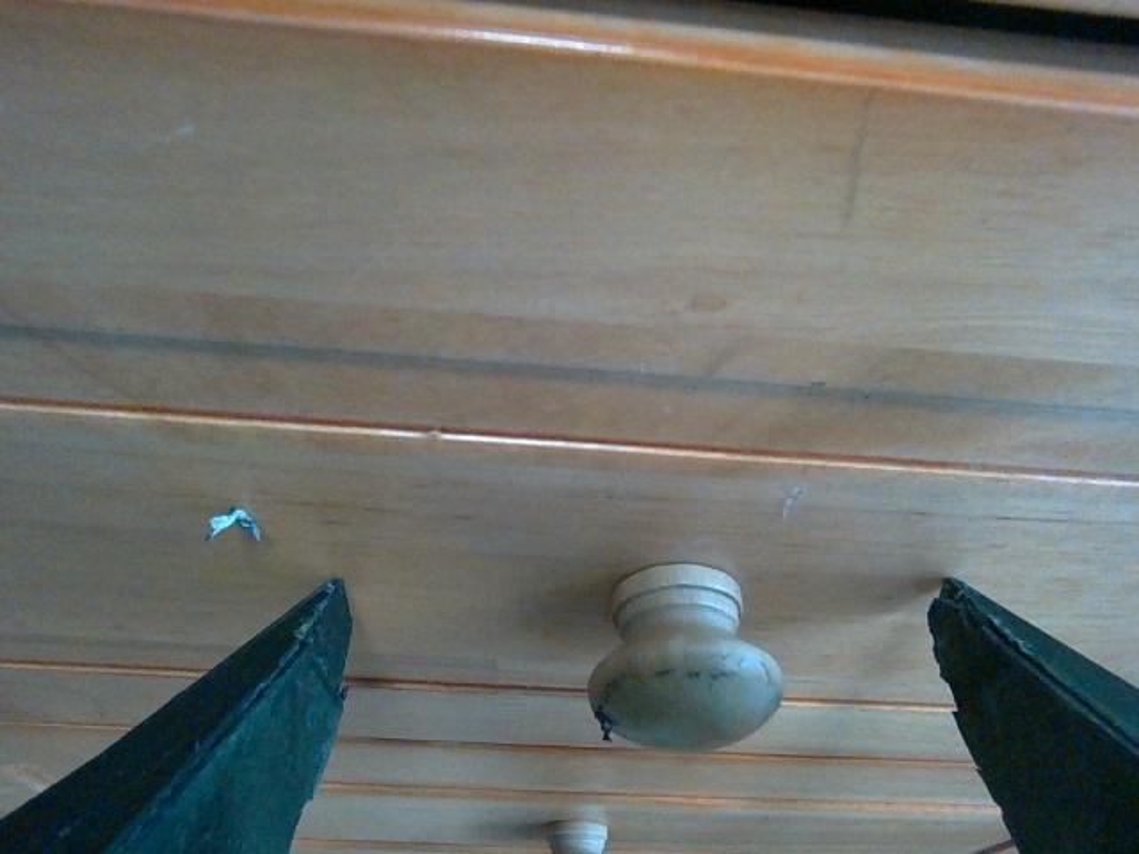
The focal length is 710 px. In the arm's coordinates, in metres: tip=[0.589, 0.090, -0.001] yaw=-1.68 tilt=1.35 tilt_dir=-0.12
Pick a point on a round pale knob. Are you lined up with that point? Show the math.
Round pale knob: pixel (686, 664)
Going straight down, the gripper lands at: (626, 594)
Gap right in the image ≈ 0.006 m
Gap up in the image ≈ -0.015 m
Image right, in the arm's axes = (cos(yaw), sin(yaw)) = (cos(-1.68), sin(-1.68)) = (-0.109, -0.994)
Image up, in the arm's axes = (-sin(yaw), cos(yaw)) = (0.994, -0.109)
Move = gap right × image right + gap up × image up = 0.006 × (-0.109, -0.994) + (-0.015) × (0.994, -0.109) = (-0.016, -0.004) m
Target = tip + move = (0.589, 0.090) + (-0.016, -0.004) = (0.573, 0.086) m
Distance to move = √((-0.016)² + (-0.004)²) = 0.016 m
Lined up (within 0.02 m)? 0.016 < 0.02, so yes
